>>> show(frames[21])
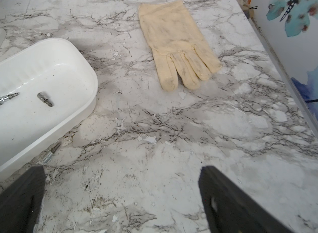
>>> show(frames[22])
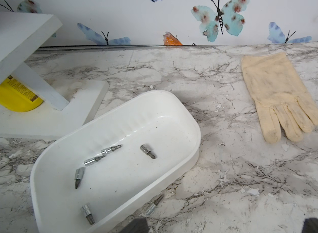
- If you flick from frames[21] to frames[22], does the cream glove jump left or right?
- right
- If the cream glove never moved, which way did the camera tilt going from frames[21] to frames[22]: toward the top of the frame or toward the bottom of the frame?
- toward the top of the frame
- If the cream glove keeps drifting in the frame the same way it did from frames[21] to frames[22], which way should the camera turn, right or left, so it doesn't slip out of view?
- right
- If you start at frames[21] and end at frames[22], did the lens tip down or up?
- up
